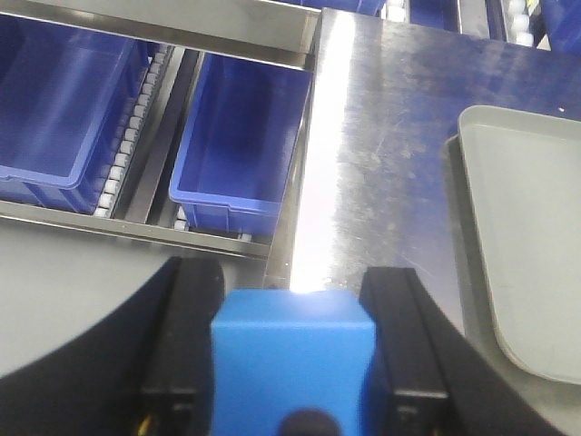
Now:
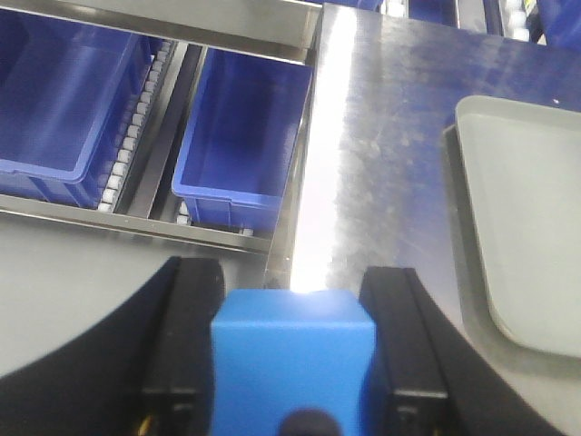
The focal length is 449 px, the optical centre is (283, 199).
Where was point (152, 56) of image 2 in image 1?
[150, 58]
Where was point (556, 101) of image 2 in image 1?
[561, 109]
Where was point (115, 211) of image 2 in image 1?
[112, 216]
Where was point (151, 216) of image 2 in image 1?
[148, 221]
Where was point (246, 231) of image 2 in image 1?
[245, 236]
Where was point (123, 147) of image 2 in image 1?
[120, 151]
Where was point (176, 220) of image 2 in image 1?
[174, 225]
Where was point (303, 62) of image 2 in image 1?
[302, 67]
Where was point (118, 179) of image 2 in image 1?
[115, 183]
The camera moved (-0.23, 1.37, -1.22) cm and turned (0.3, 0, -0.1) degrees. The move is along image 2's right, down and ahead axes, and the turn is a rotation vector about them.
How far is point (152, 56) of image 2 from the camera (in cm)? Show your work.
Same point in image 1: (150, 58)
Lens distortion: small
Corrected for the turn = (150, 58) rotated by (-0.3, 0, 0.1) degrees = (150, 60)
Shift in y = 60 - 56 = 4 px, too small to triangulate
Depth ≈ 114.2 cm
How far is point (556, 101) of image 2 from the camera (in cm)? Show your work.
Same point in image 1: (561, 109)
Lens distortion: small
Corrected for the turn = (561, 109) rotated by (-0.3, 0, 0.1) degrees = (561, 112)
Shift in y = 112 - 101 = 11 px
Pixels from centre = 112 - 199 = -87 px
Depth = (focal length * move down - pixels from centre * move ahead) / shift = (449 * 1.37 - (-87) * (-1.22)) / 11 = (615.13 - 106.14) / 11 = 508.99 / 11 = 46.3 cm
